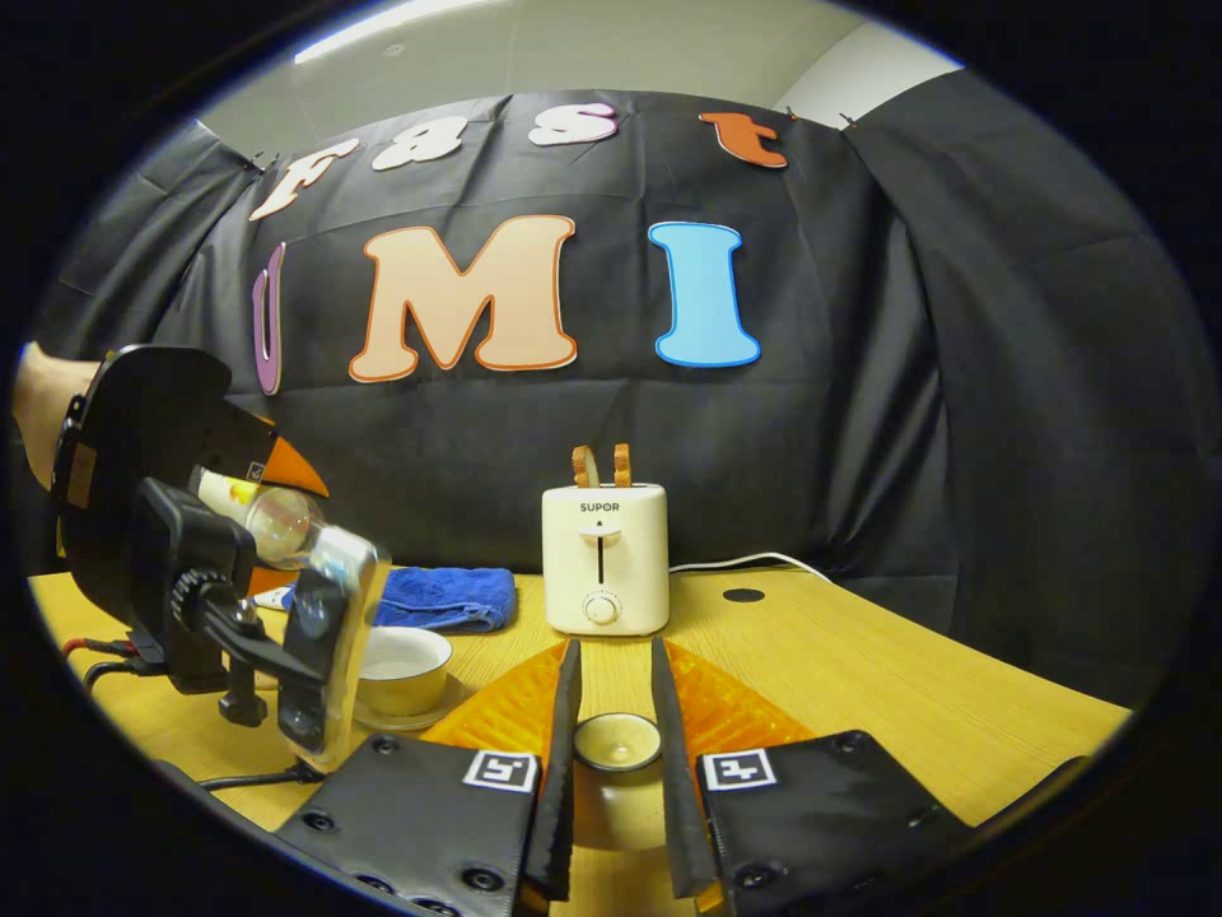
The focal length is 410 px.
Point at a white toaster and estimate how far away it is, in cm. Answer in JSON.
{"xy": [605, 558], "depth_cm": 38.7}
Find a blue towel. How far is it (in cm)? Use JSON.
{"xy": [435, 600], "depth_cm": 41.7}
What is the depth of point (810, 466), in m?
0.618
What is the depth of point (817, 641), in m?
0.342
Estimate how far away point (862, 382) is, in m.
0.601
